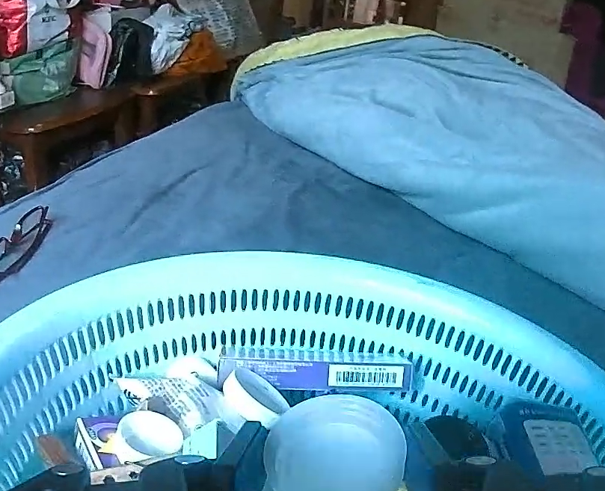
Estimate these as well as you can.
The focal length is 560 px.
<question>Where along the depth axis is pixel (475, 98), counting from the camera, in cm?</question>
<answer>approx. 84.9 centimetres</answer>
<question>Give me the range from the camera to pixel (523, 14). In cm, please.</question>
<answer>approx. 151.8 centimetres</answer>
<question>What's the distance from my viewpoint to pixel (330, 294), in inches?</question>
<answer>approx. 14.1 inches</answer>
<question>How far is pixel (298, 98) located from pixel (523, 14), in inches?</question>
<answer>approx. 39.9 inches</answer>
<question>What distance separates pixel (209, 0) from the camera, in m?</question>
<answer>approx. 1.895 metres</answer>
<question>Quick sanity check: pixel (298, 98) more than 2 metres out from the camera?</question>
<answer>no</answer>
